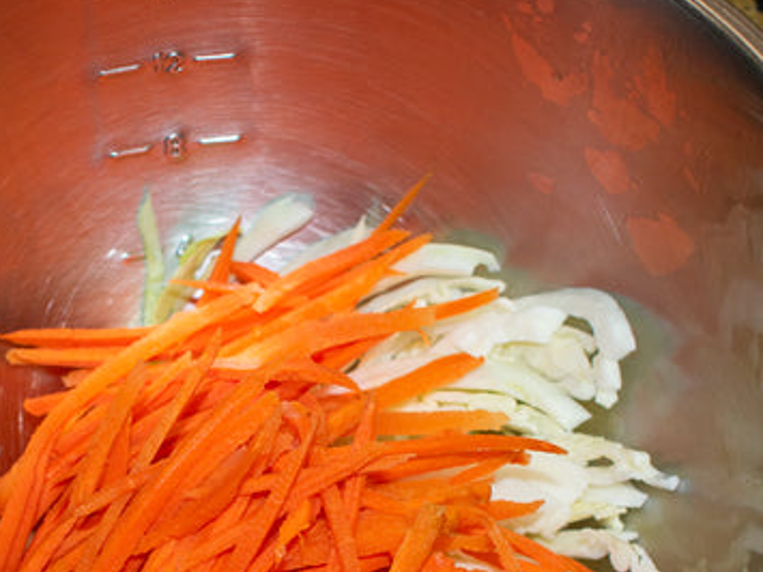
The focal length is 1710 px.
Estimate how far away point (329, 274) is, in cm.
42.3
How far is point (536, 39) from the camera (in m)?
0.41
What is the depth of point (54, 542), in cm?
37.5
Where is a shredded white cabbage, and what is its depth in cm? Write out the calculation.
Pixel: (508, 381)
Edges: (147, 304), (675, 478)
Apparent size = sqrt((675 - 147)**2 + (478 - 304)**2) = 556 px
Real size ~ 14.0 cm
Distance = focal length * real size / apparent size = 1710 * 14.0 / 556 = 43.1 cm
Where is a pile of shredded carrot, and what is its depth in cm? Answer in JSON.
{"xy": [256, 553], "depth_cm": 36.9}
